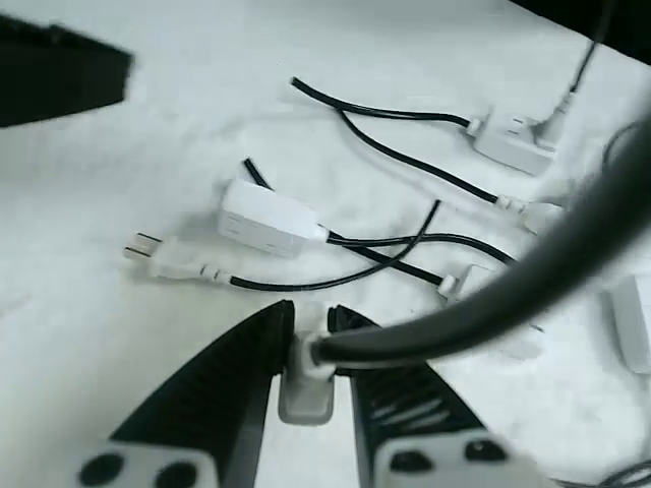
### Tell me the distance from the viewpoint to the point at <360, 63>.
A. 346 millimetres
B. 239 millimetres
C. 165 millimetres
A. 346 millimetres

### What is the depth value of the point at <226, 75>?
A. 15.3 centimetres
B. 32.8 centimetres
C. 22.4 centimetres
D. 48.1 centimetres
B. 32.8 centimetres

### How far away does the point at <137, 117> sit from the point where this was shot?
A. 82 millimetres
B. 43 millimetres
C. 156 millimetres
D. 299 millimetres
D. 299 millimetres

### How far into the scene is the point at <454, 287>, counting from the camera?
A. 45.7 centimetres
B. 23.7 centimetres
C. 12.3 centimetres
B. 23.7 centimetres

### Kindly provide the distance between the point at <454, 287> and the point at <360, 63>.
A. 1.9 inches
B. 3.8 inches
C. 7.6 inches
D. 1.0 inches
C. 7.6 inches

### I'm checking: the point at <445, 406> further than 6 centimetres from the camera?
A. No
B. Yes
B. Yes

